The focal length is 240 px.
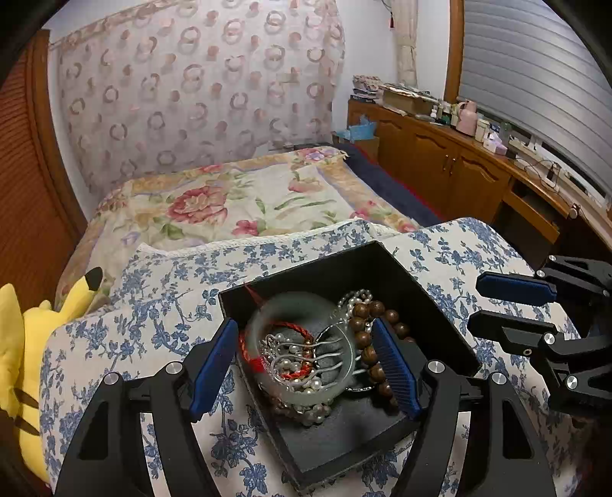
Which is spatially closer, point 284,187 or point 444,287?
point 444,287

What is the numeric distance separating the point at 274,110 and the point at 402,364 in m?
1.965

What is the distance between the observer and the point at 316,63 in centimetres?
138.3

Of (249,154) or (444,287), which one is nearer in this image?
(444,287)

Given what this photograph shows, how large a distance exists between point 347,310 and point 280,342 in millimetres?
59

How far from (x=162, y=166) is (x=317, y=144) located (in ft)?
4.290

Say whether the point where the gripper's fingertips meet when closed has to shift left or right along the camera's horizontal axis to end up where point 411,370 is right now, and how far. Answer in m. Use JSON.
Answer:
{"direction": "right", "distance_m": 0.039}

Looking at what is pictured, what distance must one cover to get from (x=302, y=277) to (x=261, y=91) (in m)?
1.853

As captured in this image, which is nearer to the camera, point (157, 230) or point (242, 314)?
point (242, 314)

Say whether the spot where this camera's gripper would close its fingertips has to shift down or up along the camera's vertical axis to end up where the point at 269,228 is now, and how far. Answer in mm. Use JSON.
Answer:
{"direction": "up", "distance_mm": 136}

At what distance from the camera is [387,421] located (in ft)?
0.432

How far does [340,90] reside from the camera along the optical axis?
1651 millimetres

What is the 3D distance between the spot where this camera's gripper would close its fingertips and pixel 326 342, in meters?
0.048

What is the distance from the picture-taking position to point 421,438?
0.148 ft

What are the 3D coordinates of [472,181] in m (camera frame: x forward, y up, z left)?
(1.011, 0.439, -0.925)

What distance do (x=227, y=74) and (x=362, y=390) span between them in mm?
1915

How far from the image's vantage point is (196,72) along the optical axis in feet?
3.715

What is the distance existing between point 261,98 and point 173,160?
2.749 feet

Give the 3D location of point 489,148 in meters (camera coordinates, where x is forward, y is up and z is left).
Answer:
(0.901, 0.627, -1.030)

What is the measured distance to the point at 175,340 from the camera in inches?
6.88

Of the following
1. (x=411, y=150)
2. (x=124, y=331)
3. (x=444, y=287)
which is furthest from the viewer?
(x=411, y=150)

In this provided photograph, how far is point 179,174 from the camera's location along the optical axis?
1.028m

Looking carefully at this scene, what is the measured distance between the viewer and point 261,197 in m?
0.883

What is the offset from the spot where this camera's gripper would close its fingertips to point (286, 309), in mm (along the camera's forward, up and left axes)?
(45, -2, 14)

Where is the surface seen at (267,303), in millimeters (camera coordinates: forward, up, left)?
(164, -31, 27)

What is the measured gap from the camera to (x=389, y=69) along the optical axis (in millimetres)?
1505

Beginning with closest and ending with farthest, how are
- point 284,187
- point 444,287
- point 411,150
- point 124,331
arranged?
point 124,331
point 444,287
point 284,187
point 411,150
